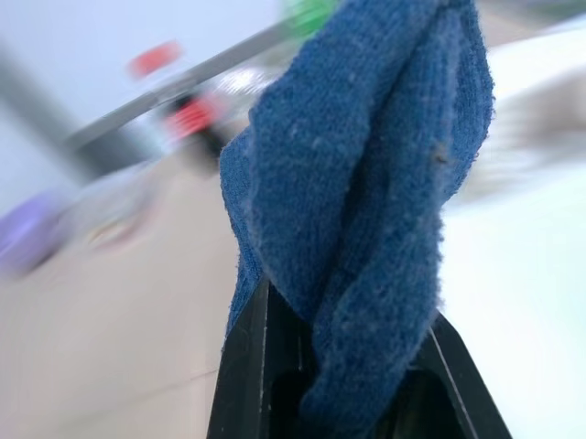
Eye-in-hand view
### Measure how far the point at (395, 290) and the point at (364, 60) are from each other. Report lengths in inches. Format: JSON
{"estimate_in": 1.4}

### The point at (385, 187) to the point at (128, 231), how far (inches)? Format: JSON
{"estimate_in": 17.7}

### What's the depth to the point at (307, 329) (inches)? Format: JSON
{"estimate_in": 2.5}

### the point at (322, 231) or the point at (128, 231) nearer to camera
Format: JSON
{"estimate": "point at (322, 231)"}

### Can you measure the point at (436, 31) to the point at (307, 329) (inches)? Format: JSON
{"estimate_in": 2.1}

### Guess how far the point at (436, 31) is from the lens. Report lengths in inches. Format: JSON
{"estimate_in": 2.2}

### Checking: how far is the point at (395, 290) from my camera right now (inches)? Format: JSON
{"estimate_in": 2.1}

